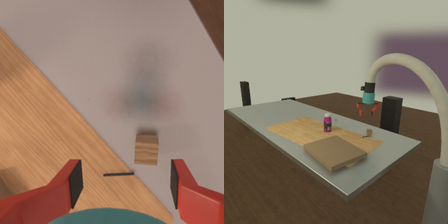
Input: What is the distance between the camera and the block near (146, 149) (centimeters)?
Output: 21.3 cm
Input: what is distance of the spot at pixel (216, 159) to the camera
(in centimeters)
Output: 22.7 cm
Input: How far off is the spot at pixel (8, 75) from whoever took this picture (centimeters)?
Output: 24.6 cm
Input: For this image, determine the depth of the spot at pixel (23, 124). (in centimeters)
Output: 25.8 cm
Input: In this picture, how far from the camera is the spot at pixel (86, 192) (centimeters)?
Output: 26.7 cm
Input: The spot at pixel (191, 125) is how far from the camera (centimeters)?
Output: 22.3 cm
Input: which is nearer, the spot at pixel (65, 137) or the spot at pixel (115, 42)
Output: the spot at pixel (115, 42)
